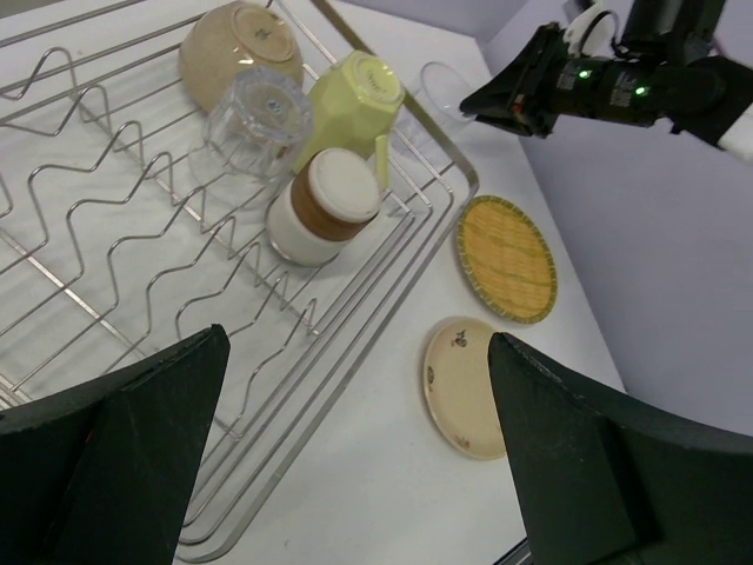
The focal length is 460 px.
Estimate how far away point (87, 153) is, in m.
0.367
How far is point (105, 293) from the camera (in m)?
0.340
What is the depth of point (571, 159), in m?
0.733
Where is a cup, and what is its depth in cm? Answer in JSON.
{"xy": [331, 200], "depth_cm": 34.9}
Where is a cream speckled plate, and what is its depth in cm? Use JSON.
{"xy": [455, 370], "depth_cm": 50.3}
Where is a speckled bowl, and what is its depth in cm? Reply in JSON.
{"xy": [237, 35], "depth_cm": 38.1}
